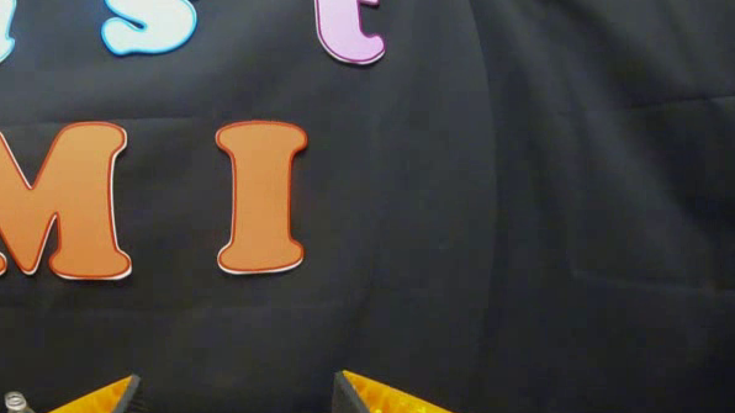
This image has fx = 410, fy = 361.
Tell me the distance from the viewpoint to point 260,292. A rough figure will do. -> 65 cm
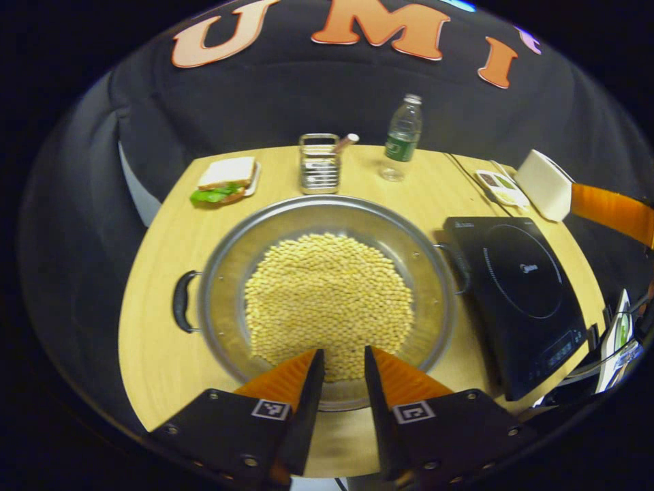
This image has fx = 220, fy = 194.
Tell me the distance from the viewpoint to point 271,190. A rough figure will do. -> 39 cm
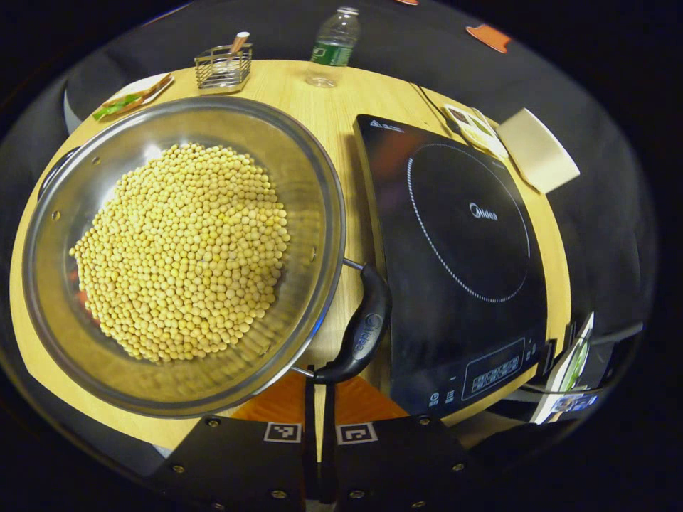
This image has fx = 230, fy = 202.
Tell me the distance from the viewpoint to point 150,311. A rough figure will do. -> 12 cm
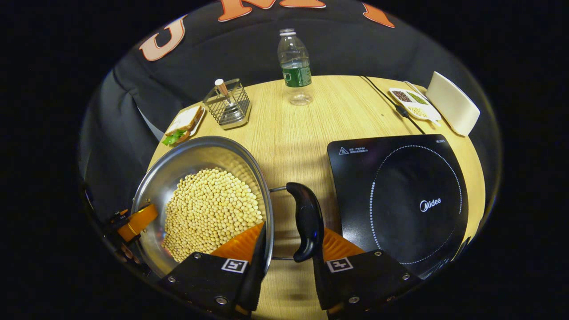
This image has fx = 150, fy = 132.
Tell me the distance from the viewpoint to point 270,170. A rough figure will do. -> 24 cm
